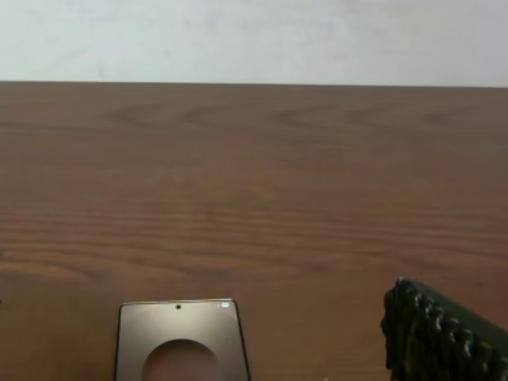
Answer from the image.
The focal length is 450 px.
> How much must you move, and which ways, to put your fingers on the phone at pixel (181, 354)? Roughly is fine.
Roughly 0 centimeters left, 15 centimeters down and 11 centimeters forward.
